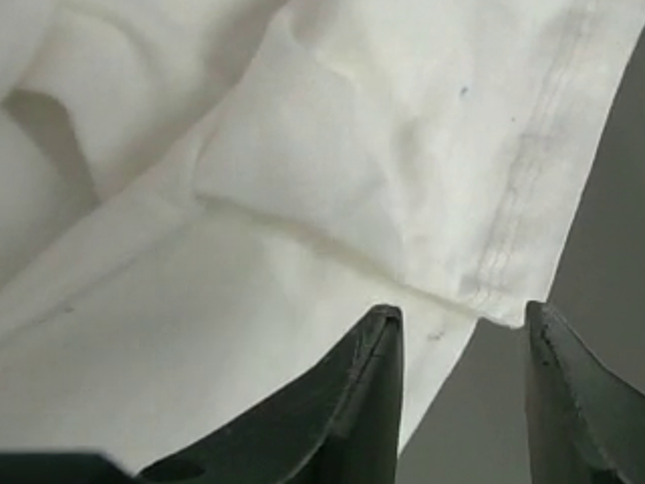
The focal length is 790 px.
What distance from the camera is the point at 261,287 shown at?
17.3 cm

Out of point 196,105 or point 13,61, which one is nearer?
point 13,61

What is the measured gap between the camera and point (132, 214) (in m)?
0.155

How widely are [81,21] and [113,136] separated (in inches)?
0.81

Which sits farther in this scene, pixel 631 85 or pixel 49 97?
pixel 631 85

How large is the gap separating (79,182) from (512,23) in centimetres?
12.0

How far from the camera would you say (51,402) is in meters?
0.150

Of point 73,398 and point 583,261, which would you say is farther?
point 583,261

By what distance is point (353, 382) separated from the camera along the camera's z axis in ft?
0.339

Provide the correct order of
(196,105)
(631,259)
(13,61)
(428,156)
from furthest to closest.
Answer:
(631,259)
(428,156)
(196,105)
(13,61)

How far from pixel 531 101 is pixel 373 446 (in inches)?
5.35

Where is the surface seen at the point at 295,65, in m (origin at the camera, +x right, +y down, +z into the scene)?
(-0.005, -0.037, 0.169)

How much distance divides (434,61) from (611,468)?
0.136 metres

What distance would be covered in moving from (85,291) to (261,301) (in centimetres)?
3.7

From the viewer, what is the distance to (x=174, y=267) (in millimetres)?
161

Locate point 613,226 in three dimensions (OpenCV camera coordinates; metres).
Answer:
(0.104, -0.005, 0.270)

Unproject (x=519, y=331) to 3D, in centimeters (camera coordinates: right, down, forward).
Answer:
(6.1, 2.8, 24.0)

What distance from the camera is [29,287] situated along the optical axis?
146 millimetres

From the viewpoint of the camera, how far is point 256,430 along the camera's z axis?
0.089m

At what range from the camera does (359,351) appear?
115 mm

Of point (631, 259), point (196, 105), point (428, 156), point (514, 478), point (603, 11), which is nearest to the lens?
point (196, 105)

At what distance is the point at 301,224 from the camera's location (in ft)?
0.579

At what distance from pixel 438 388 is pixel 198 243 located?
0.250 feet
